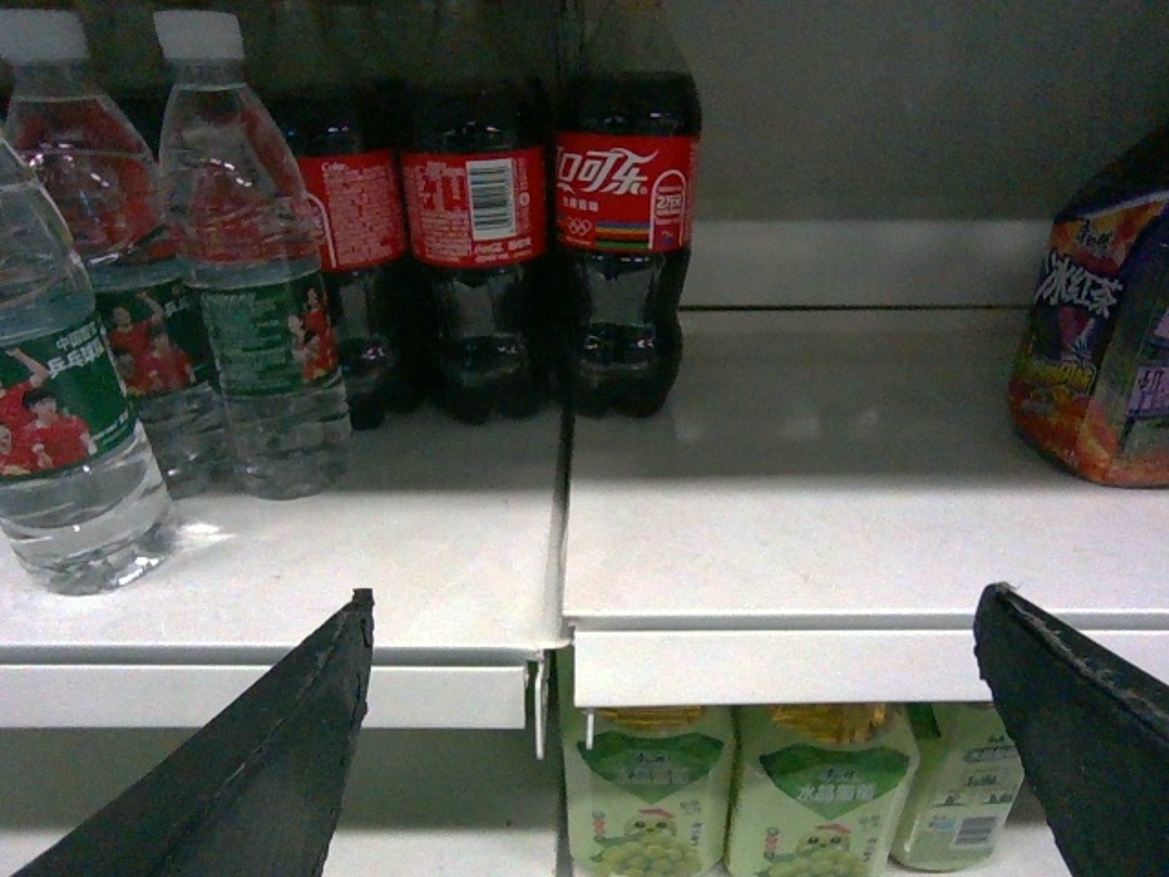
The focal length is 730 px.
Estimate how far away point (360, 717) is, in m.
0.098
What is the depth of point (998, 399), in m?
0.477
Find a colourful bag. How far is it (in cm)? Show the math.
Location: (1096, 349)
Edges: (1088, 181), (1088, 481)
Size in the image = 481 - 181 = 300 px
True size ≈ 15.6 cm
Distance from the camera = focal length × true size / size in the image = 730 × 15.6 / 300 = 38.0 cm
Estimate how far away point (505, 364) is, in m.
0.440
